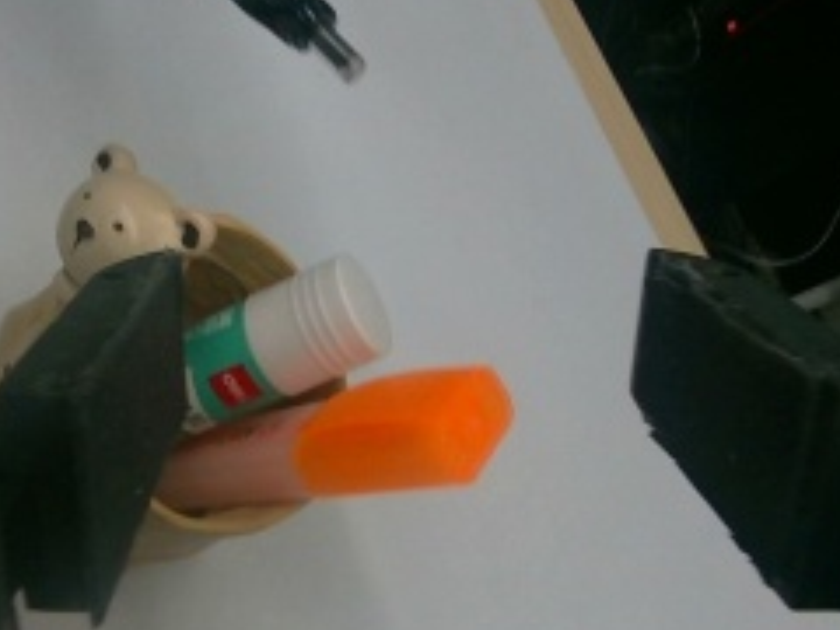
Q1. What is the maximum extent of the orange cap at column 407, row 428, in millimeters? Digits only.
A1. 43

